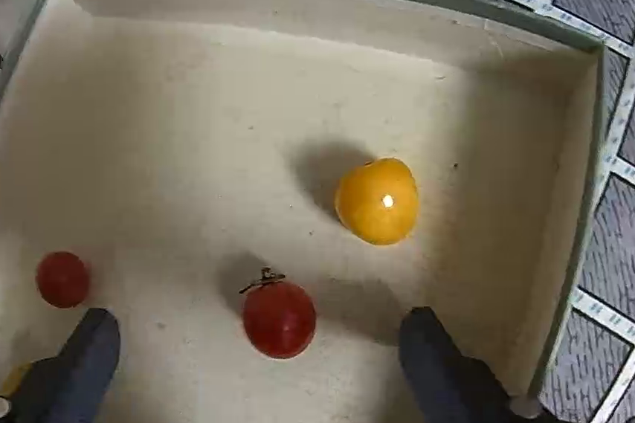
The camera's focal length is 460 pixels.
**If this photo were rotated 90 degrees counterclockwise, would the stemmed red tomato located at (x=279, y=318) end up above or below the orange-yellow fruit located at (x=378, y=201)?**
below

**An instruction says 'move ___ from the orange-yellow fruit located at (x=378, y=201) to reach the stemmed red tomato located at (x=279, y=318)' in the camera's view. Which word would make it wrong, left or right?**
right

